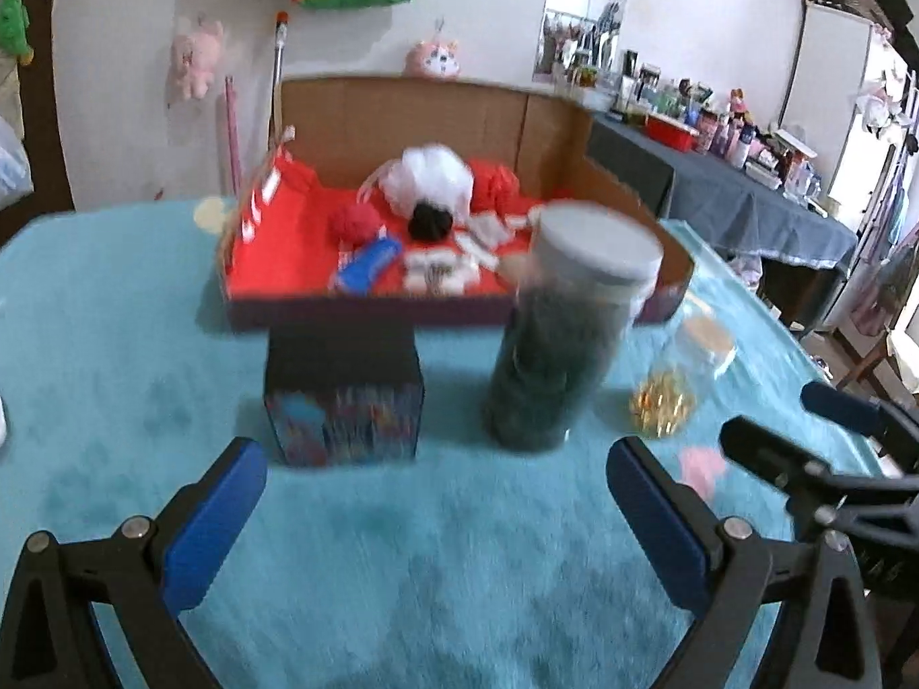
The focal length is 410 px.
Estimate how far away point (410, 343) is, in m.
0.188
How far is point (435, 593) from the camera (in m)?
0.158
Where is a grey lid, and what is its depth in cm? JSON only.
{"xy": [600, 242], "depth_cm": 15.8}
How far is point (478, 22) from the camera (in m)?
1.049
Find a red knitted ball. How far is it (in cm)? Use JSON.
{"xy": [354, 223], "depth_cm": 34.7}
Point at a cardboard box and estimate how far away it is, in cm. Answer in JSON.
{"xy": [408, 107], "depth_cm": 41.9}
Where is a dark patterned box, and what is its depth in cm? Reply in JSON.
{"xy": [343, 401], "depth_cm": 16.6}
